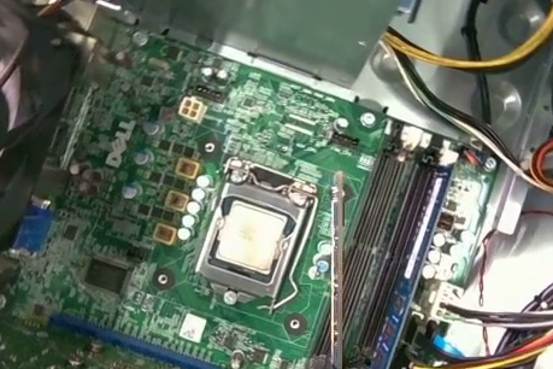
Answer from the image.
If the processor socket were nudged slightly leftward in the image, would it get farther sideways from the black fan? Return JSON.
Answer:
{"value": "no"}
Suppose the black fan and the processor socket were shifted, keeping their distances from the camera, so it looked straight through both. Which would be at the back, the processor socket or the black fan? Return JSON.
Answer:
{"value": "the processor socket"}
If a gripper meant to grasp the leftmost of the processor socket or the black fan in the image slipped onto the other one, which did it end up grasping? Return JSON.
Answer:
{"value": "the processor socket"}
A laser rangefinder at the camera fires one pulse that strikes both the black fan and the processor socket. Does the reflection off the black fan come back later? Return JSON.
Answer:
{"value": "no"}
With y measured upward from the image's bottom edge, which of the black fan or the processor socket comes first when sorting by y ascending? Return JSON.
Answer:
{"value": "the processor socket"}
